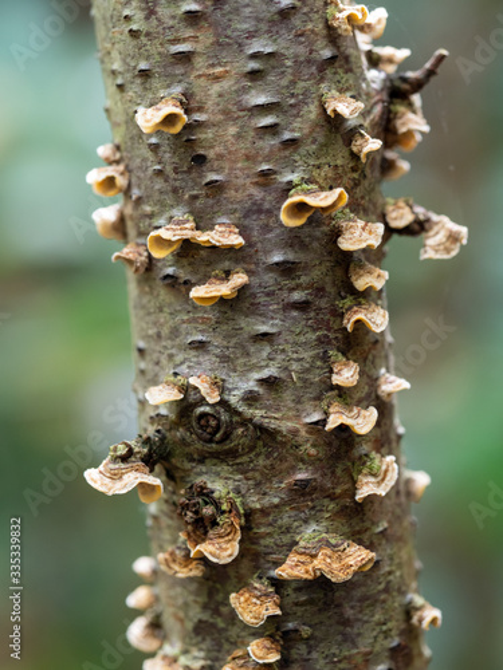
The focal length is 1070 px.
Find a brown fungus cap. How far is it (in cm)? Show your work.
Pixel: (326, 559)
Opposite edges: (276, 570), (374, 555)
Apparent size = sqrt((374 - 276)**2 + (570 - 555)**2) = 99 px
True size ~ 3.5 cm
Distance from the camera = focal length * true size / apparent size = 1070 * 3.5 / 99 = 37.8 cm
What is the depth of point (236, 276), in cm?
37.0
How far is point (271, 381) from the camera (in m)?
0.38
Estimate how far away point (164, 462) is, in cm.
39.3
